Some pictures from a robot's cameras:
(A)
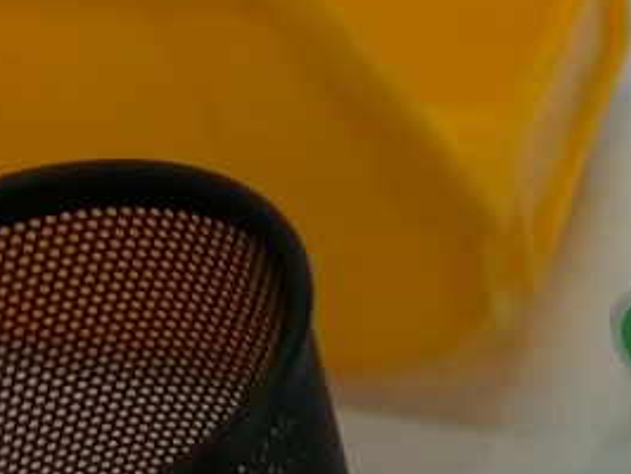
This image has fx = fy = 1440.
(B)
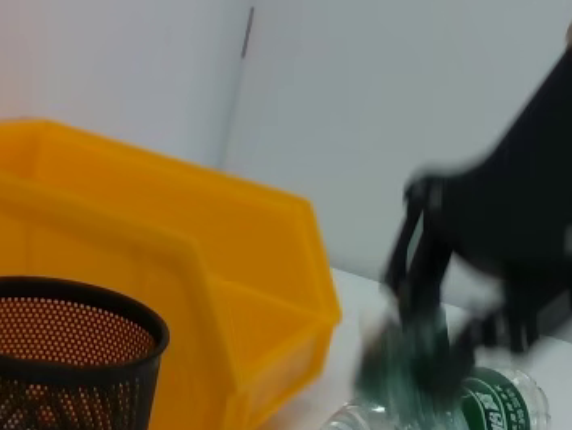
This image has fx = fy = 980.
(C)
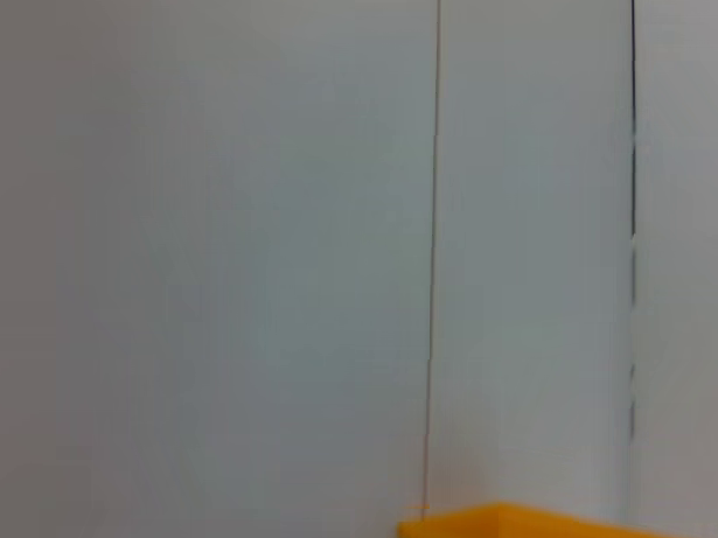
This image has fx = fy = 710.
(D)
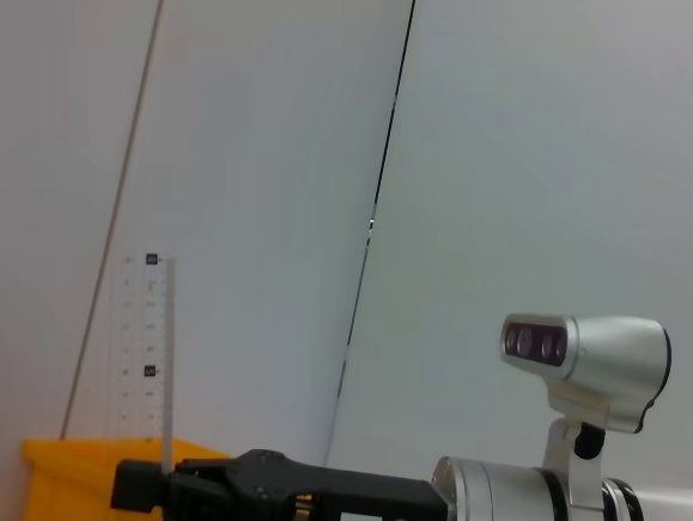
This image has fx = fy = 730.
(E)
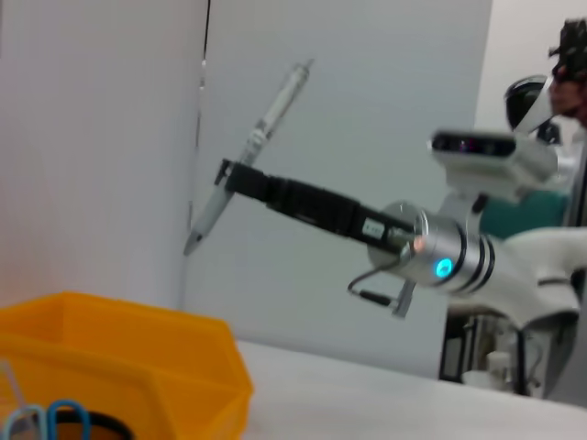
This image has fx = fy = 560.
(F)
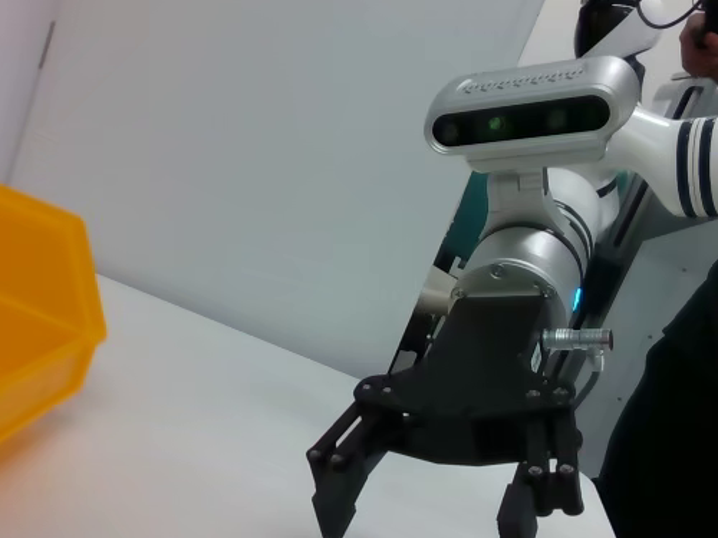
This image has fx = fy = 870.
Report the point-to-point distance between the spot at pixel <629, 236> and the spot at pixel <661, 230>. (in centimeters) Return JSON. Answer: {"value_cm": 7.5}
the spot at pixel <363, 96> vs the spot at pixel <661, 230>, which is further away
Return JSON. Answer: {"value": "spot at pixel <661, 230>"}
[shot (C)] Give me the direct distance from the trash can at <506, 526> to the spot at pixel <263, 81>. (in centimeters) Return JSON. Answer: {"value_cm": 41.6}
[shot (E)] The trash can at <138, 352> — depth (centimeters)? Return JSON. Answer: {"value_cm": 55.3}
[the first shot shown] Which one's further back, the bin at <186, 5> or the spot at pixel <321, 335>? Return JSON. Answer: {"value": "spot at pixel <321, 335>"}
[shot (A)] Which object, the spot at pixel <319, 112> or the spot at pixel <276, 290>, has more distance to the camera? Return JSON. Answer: {"value": "spot at pixel <319, 112>"}
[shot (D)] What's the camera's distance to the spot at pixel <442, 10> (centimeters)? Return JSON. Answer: {"value_cm": 88.3}
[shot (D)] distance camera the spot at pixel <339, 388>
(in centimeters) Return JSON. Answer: {"value_cm": 87.6}
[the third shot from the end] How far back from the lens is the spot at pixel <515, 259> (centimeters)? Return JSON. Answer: {"value_cm": 80.5}
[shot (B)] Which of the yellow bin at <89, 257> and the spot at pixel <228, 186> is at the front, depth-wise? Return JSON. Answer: {"value": "yellow bin at <89, 257>"}
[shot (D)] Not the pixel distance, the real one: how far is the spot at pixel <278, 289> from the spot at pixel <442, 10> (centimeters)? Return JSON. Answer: {"value_cm": 40.7}
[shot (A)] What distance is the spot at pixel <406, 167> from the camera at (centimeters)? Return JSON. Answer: {"value_cm": 28.1}
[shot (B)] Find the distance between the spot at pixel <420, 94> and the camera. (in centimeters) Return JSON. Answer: {"value_cm": 84.3}
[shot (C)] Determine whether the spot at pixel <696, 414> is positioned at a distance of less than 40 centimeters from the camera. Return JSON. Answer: {"value": false}
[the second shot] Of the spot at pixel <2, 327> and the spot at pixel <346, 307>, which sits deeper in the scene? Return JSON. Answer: {"value": "spot at pixel <346, 307>"}
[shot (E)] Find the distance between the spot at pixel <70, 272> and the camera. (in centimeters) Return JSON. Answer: {"value_cm": 60.1}
